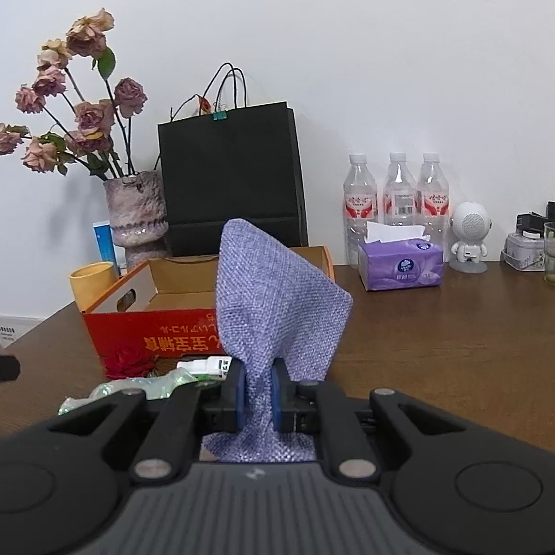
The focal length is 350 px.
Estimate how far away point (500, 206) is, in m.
0.59
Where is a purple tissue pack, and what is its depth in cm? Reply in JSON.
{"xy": [400, 264], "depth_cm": 53.2}
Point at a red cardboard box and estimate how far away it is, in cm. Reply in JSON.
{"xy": [143, 315], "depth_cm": 41.5}
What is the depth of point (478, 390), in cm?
29.0
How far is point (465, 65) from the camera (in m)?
0.50
